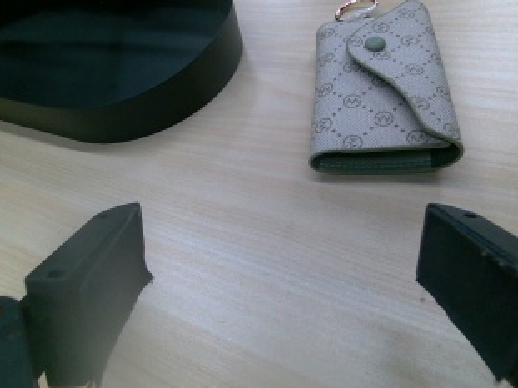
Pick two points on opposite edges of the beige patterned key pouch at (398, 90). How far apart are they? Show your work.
True span: about 6.1 cm
Endpoints: (314, 111), (445, 79)
Span in pixels = sqrt((445 - 314)^2 + (111 - 79)^2) = 135 px
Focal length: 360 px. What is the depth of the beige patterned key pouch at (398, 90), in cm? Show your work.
Depth = focal length * true span / span in pixels = 360 * 6.1 / 135 = 16.3 cm
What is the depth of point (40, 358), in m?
0.07
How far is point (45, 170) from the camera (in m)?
0.22
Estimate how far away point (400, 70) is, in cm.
17.0
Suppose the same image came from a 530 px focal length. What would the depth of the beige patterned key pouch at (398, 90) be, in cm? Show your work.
Depth = focal length * true span / span in pixels = 530 * 6.1 / 135 = 23.9 cm
